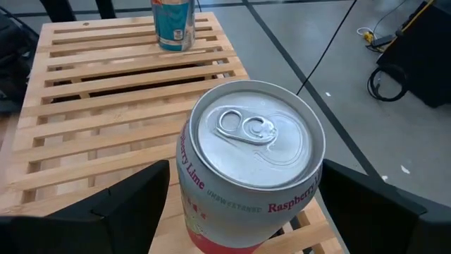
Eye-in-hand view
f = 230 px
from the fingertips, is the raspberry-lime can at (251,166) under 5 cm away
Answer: yes
